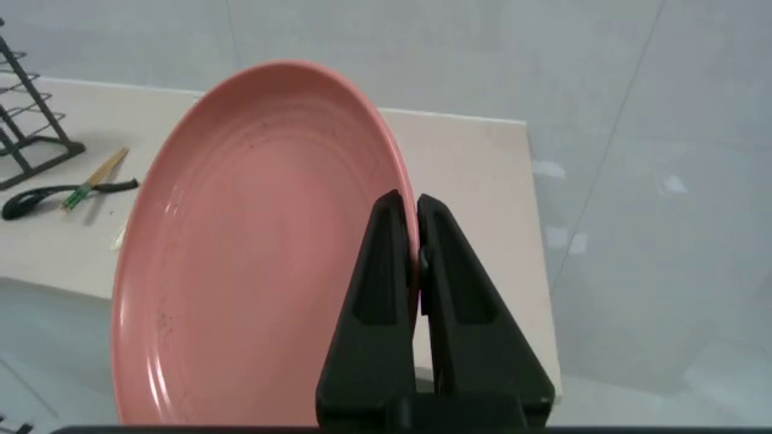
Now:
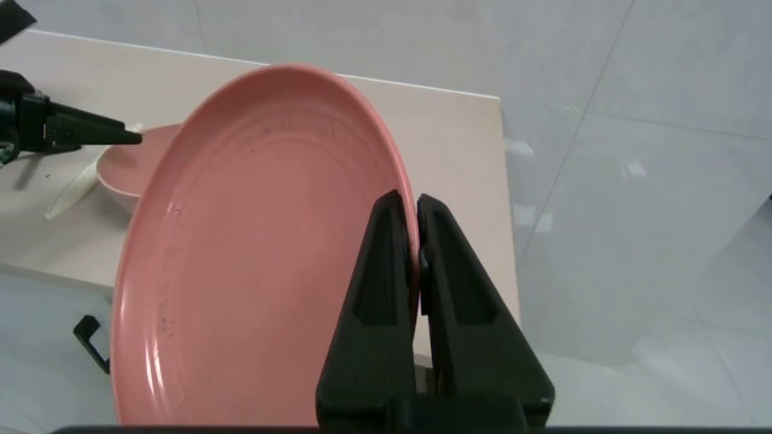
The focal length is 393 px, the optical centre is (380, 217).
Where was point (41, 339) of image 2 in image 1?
[103, 362]
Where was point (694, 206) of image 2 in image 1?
[736, 223]
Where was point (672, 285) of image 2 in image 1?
[719, 305]
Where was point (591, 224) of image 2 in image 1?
[627, 244]
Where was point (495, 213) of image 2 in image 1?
[524, 236]
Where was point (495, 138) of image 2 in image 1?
[522, 162]
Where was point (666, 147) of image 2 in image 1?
[700, 164]
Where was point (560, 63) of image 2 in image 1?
[584, 86]
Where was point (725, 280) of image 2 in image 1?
out of view
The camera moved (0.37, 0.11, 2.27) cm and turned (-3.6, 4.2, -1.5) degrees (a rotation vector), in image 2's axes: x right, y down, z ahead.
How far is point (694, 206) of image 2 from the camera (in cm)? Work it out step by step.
Same point in image 1: (736, 223)
Lens distortion: too large to triangulate
Depth ≈ 83.2 cm
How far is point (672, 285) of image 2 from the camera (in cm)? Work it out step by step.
Same point in image 1: (719, 305)
Lens distortion: too large to triangulate
Depth ≈ 99.9 cm
